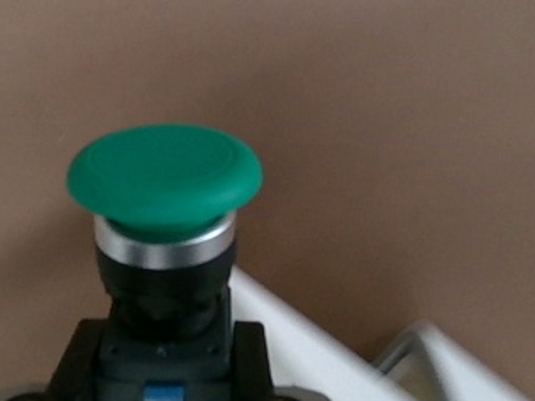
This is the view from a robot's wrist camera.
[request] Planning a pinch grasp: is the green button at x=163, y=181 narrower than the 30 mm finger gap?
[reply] no
